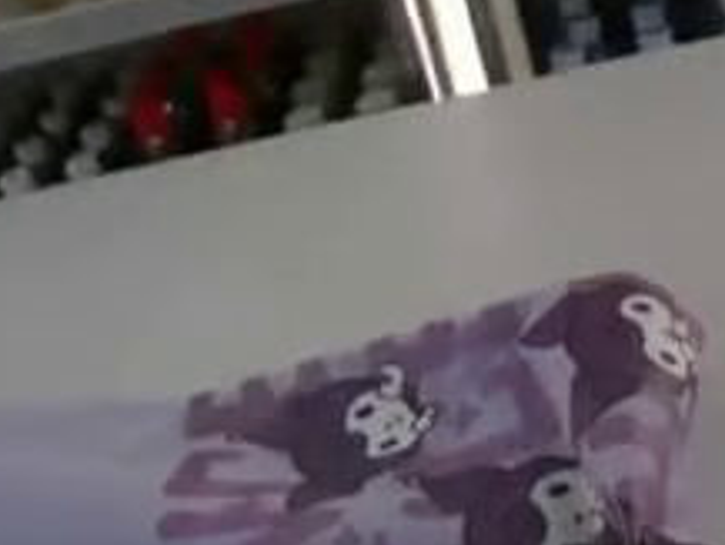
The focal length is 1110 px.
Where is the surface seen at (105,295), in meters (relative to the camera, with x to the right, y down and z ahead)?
(-0.089, 0.009, 0.428)

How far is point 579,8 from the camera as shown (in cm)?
109.3

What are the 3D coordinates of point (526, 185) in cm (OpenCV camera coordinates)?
(5.9, -3.1, 39.6)

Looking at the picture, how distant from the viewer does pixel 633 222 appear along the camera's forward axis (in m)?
0.358

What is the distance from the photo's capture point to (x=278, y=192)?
1.476ft

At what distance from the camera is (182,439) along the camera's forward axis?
0.972 ft

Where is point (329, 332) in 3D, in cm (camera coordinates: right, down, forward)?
(-0.9, 1.9, 36.4)

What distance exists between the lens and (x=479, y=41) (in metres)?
0.931

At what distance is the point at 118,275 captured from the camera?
436 mm

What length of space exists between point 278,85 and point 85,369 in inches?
31.00

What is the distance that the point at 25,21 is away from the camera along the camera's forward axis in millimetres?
1040

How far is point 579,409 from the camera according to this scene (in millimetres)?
259

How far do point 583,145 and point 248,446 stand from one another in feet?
0.605

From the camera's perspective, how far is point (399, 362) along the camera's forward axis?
11.33 inches
